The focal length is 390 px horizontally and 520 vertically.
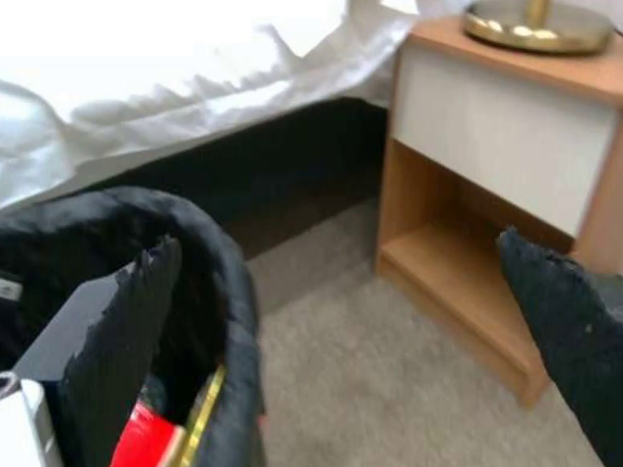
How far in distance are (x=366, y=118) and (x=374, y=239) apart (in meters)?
0.263

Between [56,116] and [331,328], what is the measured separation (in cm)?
58.4

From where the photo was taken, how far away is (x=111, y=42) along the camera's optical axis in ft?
1.631

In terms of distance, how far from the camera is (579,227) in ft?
1.868

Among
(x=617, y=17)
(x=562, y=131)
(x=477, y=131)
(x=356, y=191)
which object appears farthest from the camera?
(x=356, y=191)

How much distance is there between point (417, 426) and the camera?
69.0 cm

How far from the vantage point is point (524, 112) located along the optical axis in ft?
1.940

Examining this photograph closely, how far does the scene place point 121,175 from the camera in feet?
2.145

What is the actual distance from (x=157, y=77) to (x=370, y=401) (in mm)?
547

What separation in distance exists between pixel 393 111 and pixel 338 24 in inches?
9.80

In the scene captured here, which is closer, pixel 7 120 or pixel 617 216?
pixel 7 120

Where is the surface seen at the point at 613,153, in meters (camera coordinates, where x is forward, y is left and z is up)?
(0.520, -0.401, 0.079)

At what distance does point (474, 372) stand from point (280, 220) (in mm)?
607

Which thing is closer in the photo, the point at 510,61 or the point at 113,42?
the point at 113,42

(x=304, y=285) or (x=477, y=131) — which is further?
(x=304, y=285)

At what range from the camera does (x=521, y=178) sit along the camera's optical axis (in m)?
0.620

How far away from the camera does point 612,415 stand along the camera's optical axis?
3.18 inches

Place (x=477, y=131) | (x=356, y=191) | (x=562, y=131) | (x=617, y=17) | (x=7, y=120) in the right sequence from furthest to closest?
(x=356, y=191) > (x=617, y=17) > (x=477, y=131) > (x=562, y=131) > (x=7, y=120)

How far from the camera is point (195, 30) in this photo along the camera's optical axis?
22.08 inches

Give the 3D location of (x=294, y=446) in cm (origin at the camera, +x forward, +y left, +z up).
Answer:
(66.1, 3.0, -27.8)

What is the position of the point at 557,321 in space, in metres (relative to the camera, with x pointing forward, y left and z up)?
(0.096, -0.062, -0.017)

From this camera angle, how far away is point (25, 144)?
0.463 m

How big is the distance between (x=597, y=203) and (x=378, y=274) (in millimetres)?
503
